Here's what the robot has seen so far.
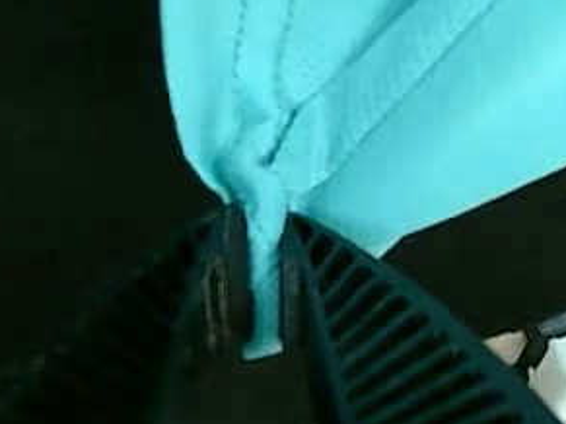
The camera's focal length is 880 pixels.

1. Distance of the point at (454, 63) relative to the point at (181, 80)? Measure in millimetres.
44
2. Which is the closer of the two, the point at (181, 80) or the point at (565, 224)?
point at (181, 80)
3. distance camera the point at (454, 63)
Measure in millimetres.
141
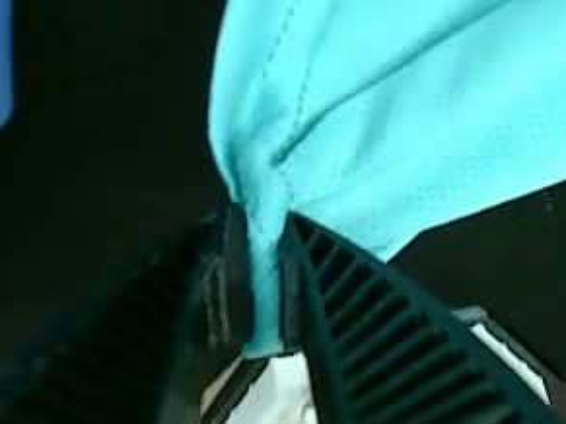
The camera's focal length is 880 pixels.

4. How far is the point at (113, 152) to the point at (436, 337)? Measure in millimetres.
124
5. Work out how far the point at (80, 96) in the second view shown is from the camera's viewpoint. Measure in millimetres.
198
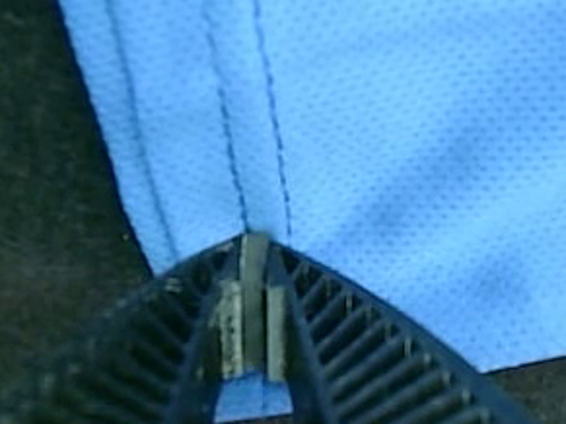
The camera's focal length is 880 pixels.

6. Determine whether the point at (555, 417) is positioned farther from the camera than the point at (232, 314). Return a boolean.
True
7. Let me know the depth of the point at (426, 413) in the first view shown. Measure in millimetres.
93
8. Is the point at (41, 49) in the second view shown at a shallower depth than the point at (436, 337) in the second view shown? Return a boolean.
False
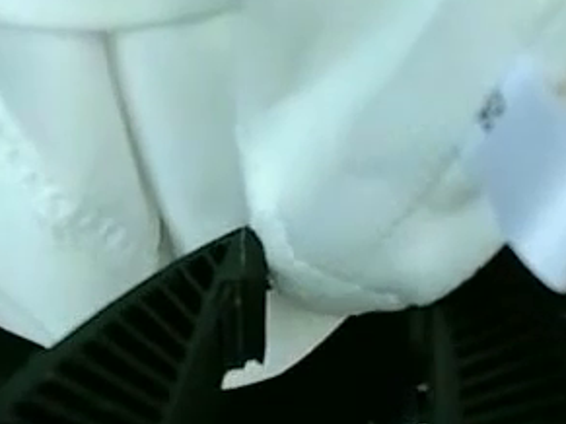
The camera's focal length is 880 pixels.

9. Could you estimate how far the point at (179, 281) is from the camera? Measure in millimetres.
119
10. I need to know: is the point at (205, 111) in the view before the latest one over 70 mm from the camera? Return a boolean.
True
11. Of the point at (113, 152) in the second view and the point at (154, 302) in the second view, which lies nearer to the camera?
point at (154, 302) in the second view
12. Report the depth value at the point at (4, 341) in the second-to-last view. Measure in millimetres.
160
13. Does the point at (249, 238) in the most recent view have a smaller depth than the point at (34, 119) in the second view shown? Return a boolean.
True
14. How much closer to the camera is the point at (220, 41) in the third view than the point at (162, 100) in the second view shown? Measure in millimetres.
74
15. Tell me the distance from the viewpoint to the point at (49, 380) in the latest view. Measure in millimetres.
101
